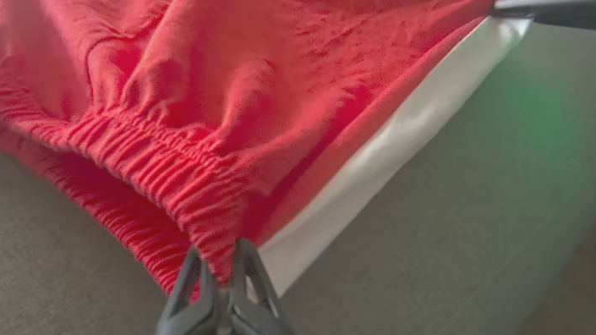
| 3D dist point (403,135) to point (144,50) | 11.4 centimetres |
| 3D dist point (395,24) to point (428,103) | 8.9 centimetres |
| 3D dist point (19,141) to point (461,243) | 20.4 centimetres |
